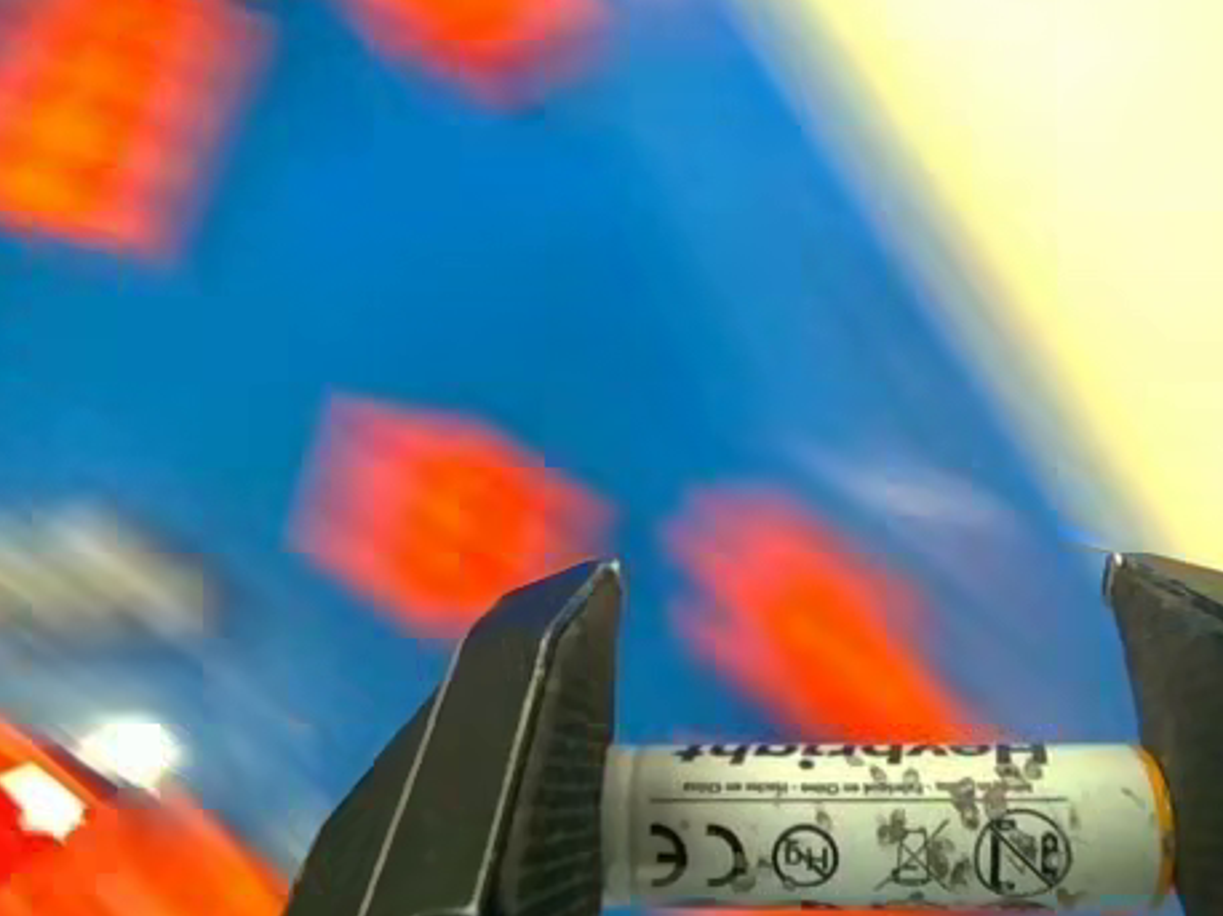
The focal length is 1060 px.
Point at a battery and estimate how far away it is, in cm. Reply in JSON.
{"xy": [813, 829], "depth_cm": 8.7}
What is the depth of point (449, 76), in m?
0.216
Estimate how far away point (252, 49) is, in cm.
21.4
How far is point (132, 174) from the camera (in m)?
0.199
